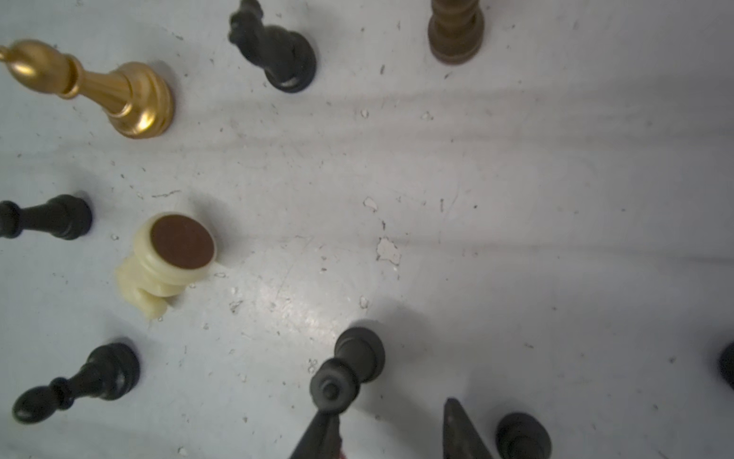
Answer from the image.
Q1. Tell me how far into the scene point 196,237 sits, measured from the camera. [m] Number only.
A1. 0.112

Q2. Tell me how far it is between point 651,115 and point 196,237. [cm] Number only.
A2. 14.1

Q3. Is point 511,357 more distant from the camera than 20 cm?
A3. no

